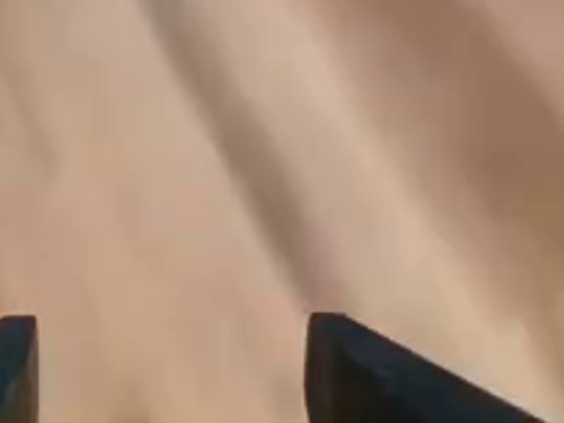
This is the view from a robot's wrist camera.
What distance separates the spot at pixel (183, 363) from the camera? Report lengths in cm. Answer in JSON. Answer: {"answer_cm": 26.8}
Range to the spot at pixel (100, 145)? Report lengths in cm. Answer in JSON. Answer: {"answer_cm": 29.8}
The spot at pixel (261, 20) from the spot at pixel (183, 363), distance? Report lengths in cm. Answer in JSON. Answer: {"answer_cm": 11.2}
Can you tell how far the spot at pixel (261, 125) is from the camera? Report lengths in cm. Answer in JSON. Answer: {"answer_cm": 28.2}
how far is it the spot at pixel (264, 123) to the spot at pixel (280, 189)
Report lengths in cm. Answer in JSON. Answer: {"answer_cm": 2.3}
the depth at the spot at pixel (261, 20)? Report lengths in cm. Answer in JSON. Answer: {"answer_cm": 29.3}
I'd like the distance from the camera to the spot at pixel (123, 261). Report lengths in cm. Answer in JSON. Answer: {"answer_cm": 28.3}
